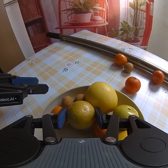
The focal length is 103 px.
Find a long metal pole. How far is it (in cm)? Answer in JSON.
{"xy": [99, 45], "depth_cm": 33.9}
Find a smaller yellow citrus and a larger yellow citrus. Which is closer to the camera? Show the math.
Smaller yellow citrus: pixel (81, 115), depth ≈ 12.1 cm
Larger yellow citrus: pixel (101, 95), depth ≈ 16.5 cm
Compare the depths: 12.1 < 16.5
Closer to the camera: smaller yellow citrus
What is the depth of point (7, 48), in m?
0.83
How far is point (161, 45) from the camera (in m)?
0.89
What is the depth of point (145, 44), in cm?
89.6
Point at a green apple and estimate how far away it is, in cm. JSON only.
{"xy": [126, 111], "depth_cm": 14.6}
